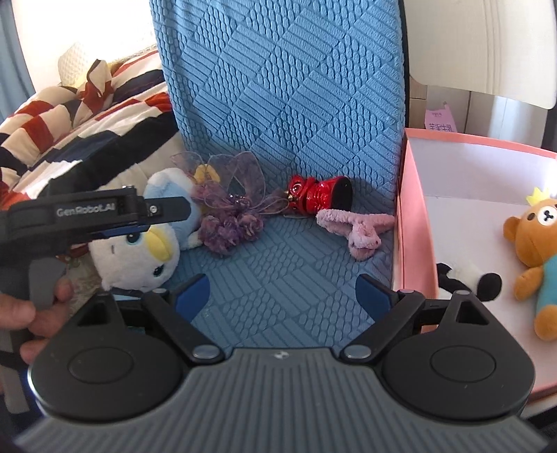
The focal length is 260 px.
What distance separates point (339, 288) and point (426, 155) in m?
0.22

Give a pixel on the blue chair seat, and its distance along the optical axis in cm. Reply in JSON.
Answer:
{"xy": [278, 271], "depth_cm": 30.5}

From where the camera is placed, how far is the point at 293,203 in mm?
353

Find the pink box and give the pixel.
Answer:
(414, 222)

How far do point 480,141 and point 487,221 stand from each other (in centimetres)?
11.8

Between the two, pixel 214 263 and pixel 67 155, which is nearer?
pixel 214 263

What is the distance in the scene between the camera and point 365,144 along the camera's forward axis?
29.6 cm

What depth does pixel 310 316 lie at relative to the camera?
25.6 cm

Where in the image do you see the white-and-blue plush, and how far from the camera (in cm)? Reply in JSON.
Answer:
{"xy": [139, 250], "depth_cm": 25.2}

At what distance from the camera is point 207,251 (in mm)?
346

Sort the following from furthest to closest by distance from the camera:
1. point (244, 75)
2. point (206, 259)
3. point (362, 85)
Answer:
point (206, 259) → point (244, 75) → point (362, 85)

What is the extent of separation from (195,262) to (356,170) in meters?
0.25

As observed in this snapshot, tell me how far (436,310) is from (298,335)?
194mm

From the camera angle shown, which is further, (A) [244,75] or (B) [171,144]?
(B) [171,144]

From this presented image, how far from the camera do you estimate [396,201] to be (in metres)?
0.33

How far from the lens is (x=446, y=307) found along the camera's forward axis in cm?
7.4

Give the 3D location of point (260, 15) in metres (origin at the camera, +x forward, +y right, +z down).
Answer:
(0.237, -0.026, -0.237)

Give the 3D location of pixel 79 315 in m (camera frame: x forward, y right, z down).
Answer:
(0.062, -0.068, 0.034)

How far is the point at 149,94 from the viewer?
52.6 centimetres

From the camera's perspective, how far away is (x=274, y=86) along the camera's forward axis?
0.29 m
